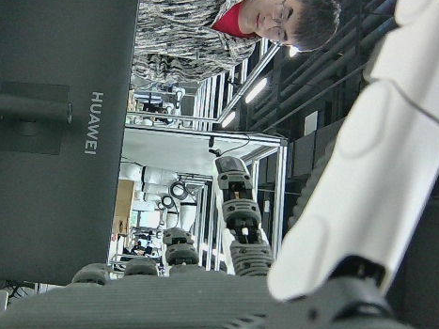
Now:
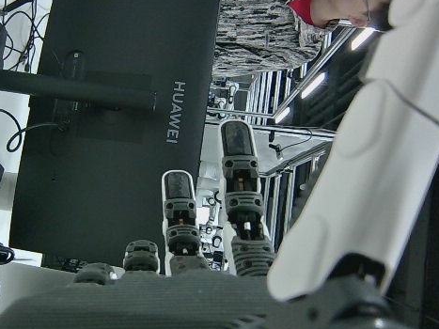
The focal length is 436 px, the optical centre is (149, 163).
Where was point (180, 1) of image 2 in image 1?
[98, 11]
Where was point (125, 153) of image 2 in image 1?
[42, 166]
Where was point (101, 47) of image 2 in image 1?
[17, 57]
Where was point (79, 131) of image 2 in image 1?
out of view
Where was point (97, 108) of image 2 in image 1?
[13, 120]
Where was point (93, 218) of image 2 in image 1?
[10, 233]
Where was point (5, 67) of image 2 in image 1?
out of view
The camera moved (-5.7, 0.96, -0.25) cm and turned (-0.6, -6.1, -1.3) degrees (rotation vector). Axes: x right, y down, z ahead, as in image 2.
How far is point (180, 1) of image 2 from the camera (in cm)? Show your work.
Same point in image 1: (98, 11)
Lens distortion: small
Corrected for the turn = (98, 11) rotated by (0.6, 6.1, 1.3) degrees = (148, 6)
Shift in x = 148 - 180 = -32 px
Pixels from centre = 148 - 149 = -1 px
Depth = (focal length * move right - pixels from centre * move ahead) / shift = (436 * (-5.7) - (-1) * (-0.25)) / (-32) = (-2485.2 - 0.25) / (-32) = -2485.45 / (-32) = 77.7 cm
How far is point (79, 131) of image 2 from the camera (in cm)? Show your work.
Same point in image 1: out of view, so can't triangulate
Depth ≈ 75.7 cm
